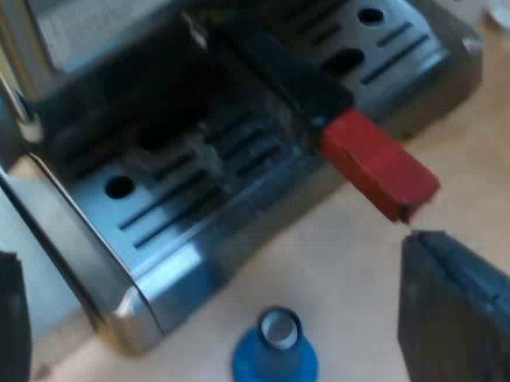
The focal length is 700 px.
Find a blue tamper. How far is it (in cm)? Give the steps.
Pixel: (275, 363)
Opposite edges: (233, 352), (316, 352)
Size in pixels = 316 - 233 = 83 px
Actual size ≈ 4.9 cm
Distance = focal length * actual size / size in pixels = 700 * 4.9 / 83 = 41.3 cm
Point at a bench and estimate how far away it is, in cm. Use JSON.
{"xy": [501, 167], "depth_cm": 49.8}
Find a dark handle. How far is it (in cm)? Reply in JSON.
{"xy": [275, 72], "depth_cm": 30.0}
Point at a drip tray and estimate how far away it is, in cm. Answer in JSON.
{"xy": [153, 212], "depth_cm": 42.5}
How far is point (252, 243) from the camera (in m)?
0.440
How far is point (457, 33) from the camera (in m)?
0.493
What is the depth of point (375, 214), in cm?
48.1
